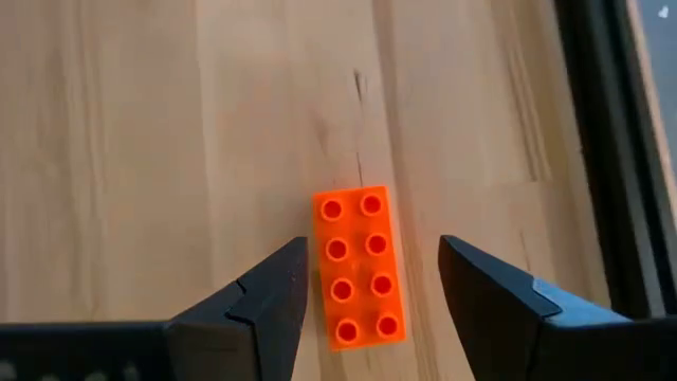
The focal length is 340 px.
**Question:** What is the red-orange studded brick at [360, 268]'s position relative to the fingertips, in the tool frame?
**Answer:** Left: 0.2 inches, then down: 0.8 inches, then forward: 0.9 inches.

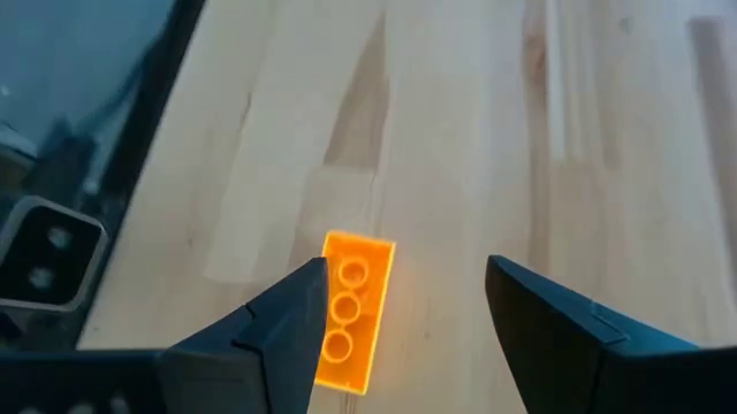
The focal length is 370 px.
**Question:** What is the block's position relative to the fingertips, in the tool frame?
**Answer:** Left: 0.8 inches, then down: 1.9 inches, then forward: 1.4 inches.

